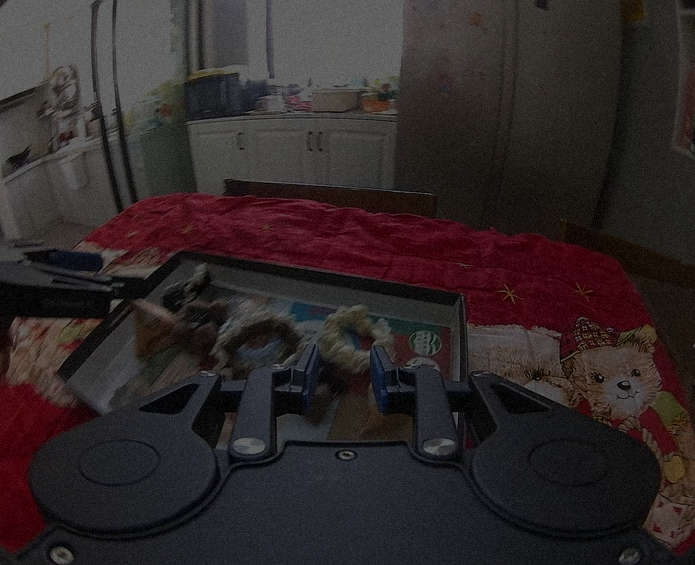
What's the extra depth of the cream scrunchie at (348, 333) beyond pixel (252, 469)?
229 mm.
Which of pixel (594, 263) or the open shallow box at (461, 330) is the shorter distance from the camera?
The open shallow box at (461, 330).
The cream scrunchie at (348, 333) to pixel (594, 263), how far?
406 mm.
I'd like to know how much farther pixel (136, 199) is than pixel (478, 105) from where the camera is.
577 mm.
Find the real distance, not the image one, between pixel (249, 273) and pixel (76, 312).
207 mm.
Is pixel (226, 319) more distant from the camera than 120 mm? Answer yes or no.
Yes.
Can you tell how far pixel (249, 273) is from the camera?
339 mm.
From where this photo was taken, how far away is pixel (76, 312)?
142 mm.
